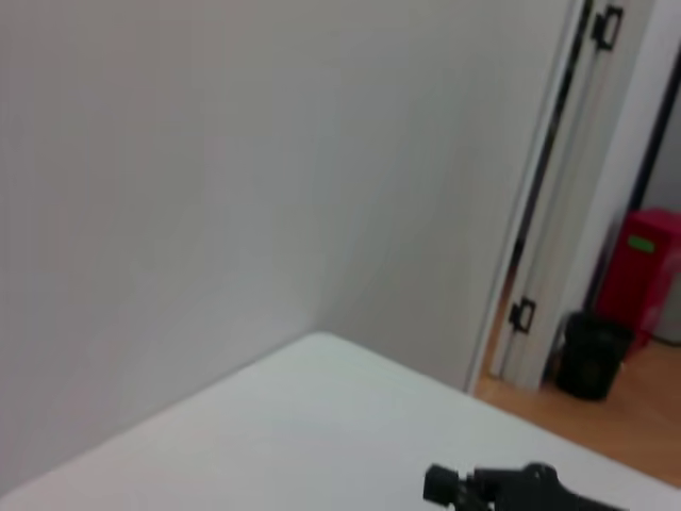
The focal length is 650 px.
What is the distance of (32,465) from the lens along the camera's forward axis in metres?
0.46

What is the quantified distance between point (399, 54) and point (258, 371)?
0.36 meters

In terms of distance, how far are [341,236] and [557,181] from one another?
1.23 metres

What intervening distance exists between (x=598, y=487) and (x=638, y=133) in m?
1.54

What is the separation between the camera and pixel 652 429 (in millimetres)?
1843

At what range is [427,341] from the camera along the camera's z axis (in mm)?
1028

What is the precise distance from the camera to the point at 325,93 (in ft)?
1.96

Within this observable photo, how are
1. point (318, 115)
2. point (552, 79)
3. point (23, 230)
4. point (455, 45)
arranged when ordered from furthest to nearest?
1. point (552, 79)
2. point (455, 45)
3. point (318, 115)
4. point (23, 230)

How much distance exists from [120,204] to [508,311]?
1628 millimetres

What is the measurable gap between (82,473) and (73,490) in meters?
0.02

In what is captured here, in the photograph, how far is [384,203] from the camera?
0.76 meters

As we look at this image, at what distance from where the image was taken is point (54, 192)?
1.311 ft

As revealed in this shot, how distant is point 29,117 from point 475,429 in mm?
455

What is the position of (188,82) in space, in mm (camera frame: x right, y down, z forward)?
(-102, -124, 459)

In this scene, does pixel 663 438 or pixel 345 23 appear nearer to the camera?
pixel 345 23

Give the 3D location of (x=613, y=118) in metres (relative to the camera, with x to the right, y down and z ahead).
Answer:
(0.711, -0.355, 1.661)

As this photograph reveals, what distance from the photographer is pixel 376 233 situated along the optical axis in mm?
771

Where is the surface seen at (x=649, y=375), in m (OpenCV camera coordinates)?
(1.036, 0.384, 2.146)

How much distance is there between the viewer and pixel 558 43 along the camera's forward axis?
1.05 meters

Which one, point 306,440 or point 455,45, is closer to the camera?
point 306,440

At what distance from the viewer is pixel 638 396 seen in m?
2.01

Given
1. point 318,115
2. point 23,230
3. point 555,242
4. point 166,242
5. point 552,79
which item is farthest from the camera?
point 555,242

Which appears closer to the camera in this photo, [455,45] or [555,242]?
[455,45]
